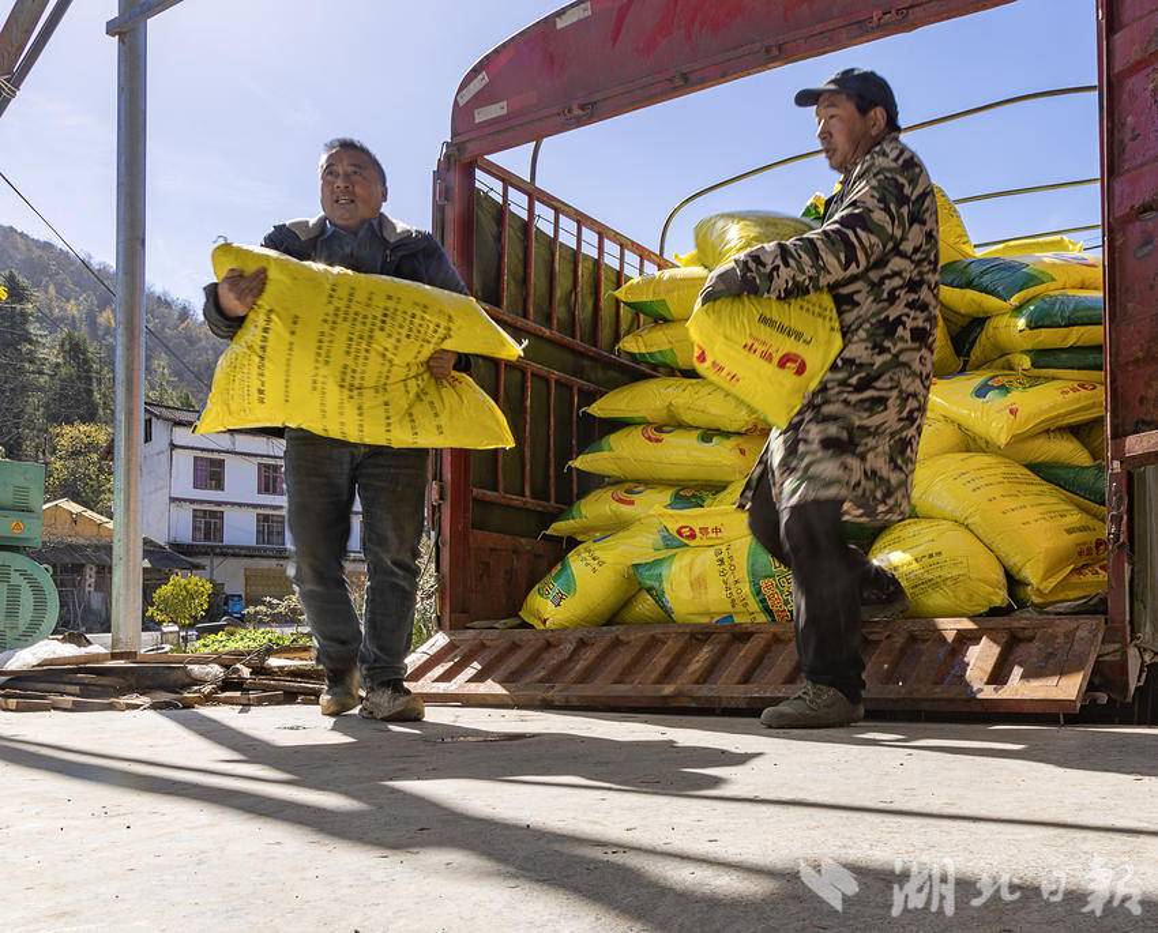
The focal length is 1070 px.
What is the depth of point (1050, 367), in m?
3.523
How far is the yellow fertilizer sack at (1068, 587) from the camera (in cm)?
316.6
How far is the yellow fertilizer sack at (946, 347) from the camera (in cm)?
401.2
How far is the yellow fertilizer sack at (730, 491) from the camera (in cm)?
391.0
